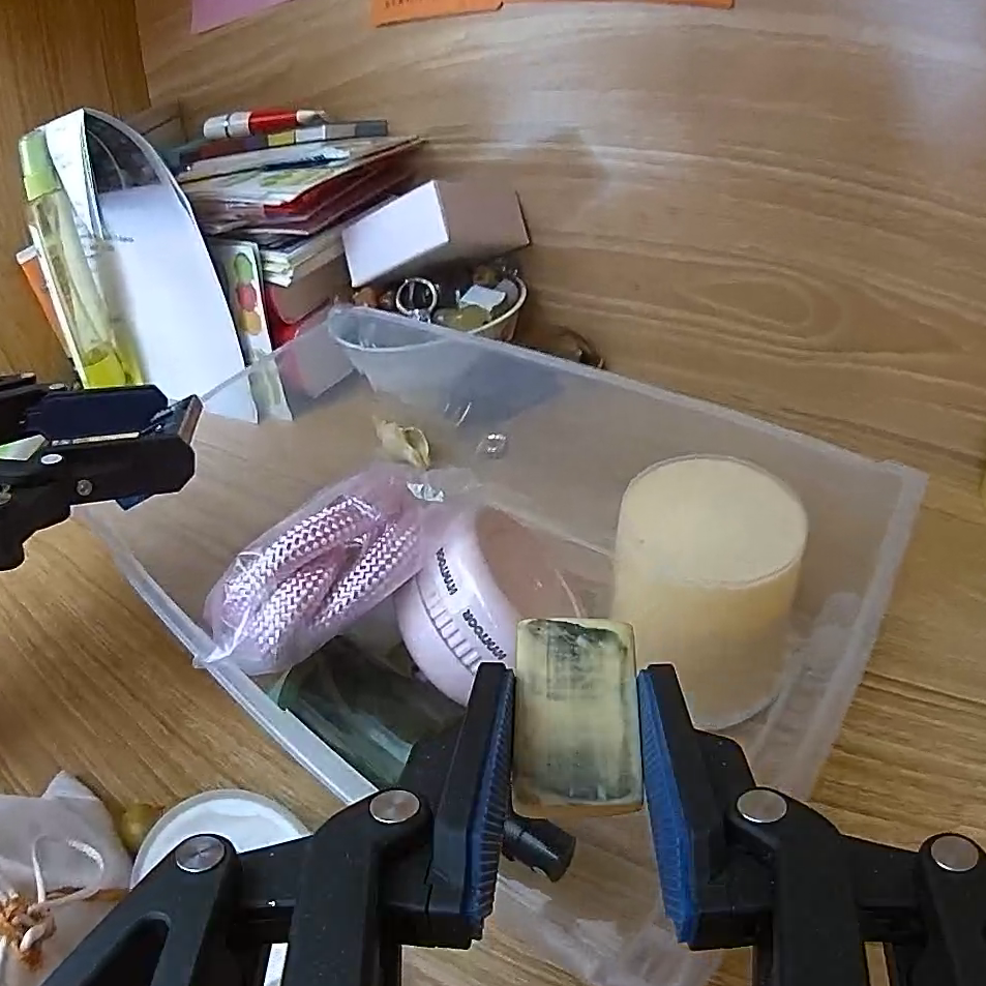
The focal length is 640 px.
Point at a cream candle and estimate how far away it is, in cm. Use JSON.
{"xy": [709, 580], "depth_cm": 15.8}
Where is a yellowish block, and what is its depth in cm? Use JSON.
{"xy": [578, 715], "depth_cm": 11.3}
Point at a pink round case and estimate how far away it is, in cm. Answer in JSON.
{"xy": [476, 627], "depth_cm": 16.3}
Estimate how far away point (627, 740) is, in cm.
11.2
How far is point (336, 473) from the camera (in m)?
0.306
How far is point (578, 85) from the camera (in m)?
0.266
